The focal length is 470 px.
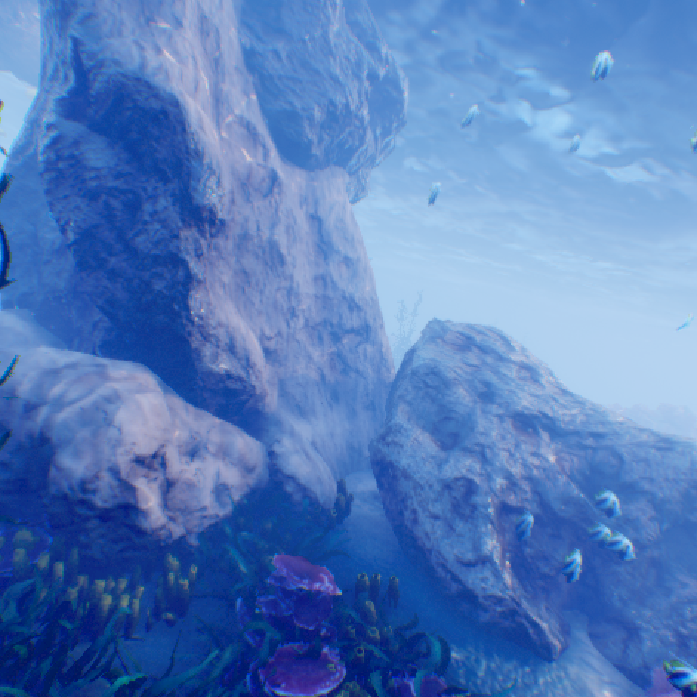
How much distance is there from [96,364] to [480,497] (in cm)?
651

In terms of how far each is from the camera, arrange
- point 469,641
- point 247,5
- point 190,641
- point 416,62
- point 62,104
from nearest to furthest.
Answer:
point 190,641, point 469,641, point 62,104, point 247,5, point 416,62

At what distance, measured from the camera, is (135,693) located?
4384mm

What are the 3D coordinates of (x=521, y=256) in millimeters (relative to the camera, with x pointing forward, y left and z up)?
(37845, -13939, 7197)

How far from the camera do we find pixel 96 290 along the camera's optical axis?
7.60 metres

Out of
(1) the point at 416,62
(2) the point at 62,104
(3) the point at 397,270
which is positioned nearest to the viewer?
(2) the point at 62,104

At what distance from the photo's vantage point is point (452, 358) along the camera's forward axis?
10.8 m

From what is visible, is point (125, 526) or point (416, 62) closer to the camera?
point (125, 526)

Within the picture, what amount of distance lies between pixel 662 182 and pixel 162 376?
19021 millimetres

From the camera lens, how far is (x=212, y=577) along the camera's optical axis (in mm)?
7012

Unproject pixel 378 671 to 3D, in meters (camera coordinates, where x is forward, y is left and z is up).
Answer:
(4.85, -0.32, -3.50)

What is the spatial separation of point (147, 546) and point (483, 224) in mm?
29521

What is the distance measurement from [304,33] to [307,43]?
0.20 m

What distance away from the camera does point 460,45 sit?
1339 cm

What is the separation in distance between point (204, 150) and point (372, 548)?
6.69m

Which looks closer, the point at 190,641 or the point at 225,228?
the point at 190,641

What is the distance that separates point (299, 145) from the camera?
11311mm

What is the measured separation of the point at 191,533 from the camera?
6.91 metres

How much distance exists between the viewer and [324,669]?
15.9 ft

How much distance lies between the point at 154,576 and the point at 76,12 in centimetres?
824

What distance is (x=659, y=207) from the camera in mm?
20153

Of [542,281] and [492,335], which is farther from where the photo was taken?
[542,281]

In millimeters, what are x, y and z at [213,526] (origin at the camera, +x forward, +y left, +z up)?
(7226, 2059, -2760)
